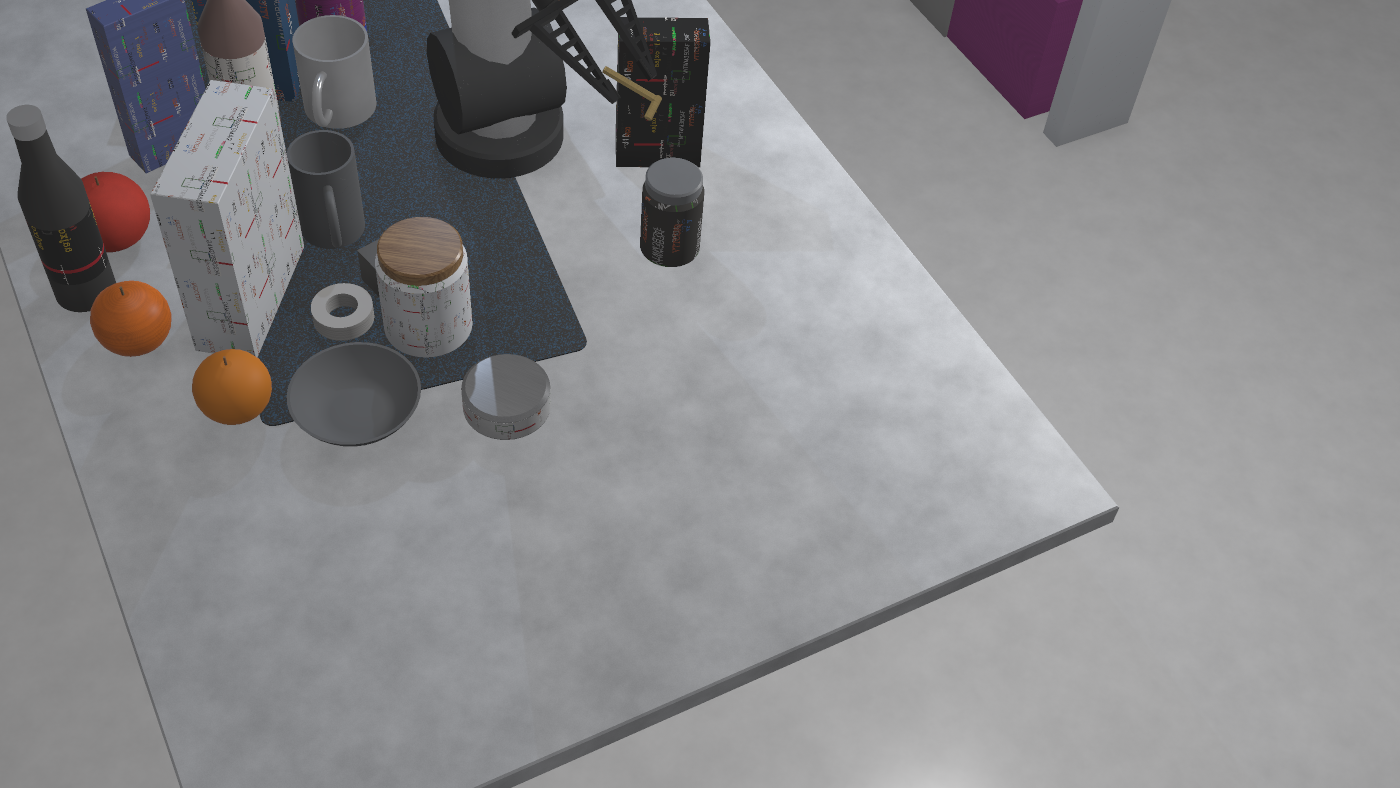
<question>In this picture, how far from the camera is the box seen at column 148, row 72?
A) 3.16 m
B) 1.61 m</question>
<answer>B</answer>
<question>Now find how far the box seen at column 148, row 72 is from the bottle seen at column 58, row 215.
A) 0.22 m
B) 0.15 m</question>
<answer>A</answer>
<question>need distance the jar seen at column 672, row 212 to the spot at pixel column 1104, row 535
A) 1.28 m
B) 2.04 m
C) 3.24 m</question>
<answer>A</answer>
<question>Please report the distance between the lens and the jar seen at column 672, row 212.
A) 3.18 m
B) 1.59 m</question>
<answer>B</answer>
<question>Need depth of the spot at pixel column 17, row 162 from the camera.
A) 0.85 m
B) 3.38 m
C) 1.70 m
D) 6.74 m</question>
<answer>C</answer>
